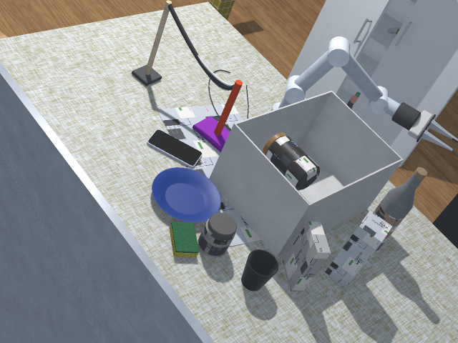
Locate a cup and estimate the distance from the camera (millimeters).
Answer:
(260, 266), 1708 millimeters

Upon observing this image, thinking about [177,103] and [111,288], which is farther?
[177,103]

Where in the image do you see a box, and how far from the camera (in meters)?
(358, 249), 1.706 meters

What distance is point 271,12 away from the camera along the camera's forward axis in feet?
13.816

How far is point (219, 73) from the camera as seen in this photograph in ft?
7.421

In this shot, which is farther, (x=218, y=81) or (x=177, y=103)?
(x=177, y=103)

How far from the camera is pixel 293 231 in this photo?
1.717 metres

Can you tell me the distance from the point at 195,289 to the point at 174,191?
305 mm

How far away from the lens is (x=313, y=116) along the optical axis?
6.700 ft

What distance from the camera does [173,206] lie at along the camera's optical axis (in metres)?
1.788

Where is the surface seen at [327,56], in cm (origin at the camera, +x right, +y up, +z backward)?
(29.2, 34.3, -200.4)

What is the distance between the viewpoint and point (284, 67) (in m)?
3.843

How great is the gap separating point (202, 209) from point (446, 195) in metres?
2.092

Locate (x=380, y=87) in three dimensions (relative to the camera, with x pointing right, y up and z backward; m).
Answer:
(0.501, 0.278, -2.236)

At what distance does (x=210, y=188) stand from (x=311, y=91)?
1720 mm

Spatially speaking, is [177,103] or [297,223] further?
[177,103]

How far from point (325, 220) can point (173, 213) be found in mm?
414

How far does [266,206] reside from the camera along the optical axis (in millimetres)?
1758

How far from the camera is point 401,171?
3.535 meters
